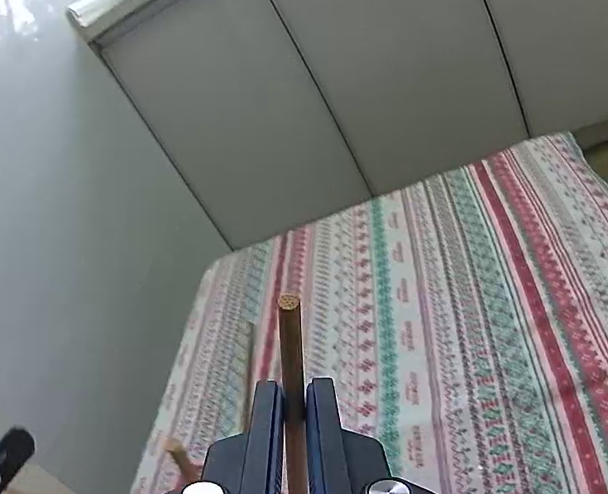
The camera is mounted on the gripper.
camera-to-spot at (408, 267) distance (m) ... 0.612
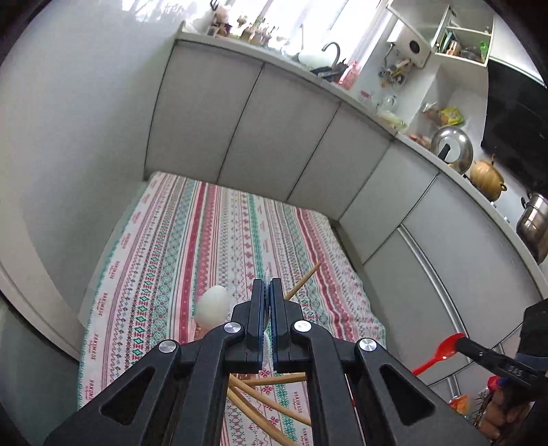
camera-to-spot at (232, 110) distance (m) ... 0.816
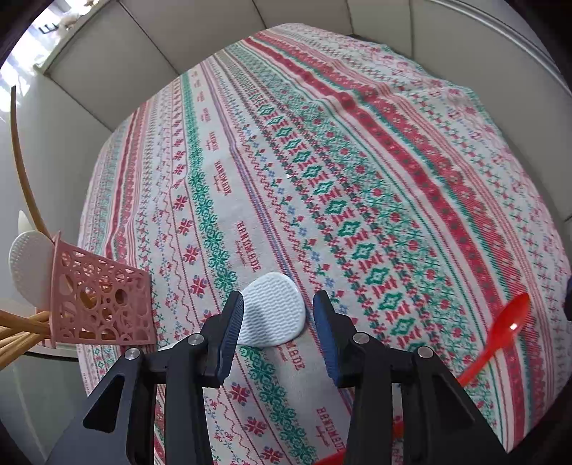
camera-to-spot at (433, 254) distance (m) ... 0.117
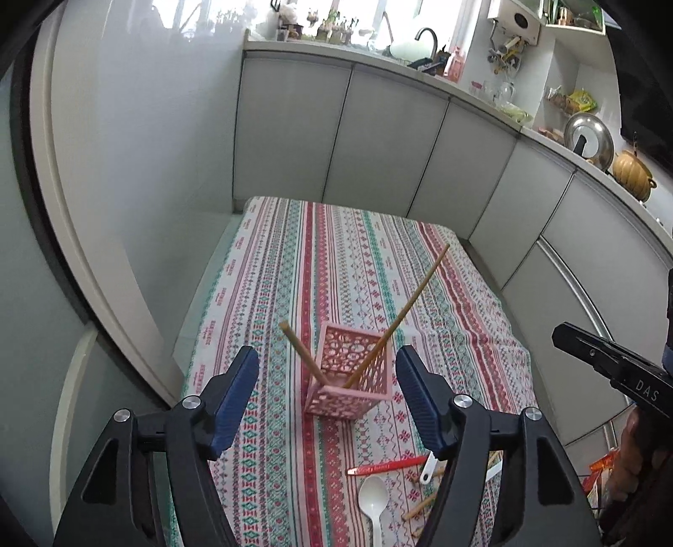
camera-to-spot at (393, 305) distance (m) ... 0.461
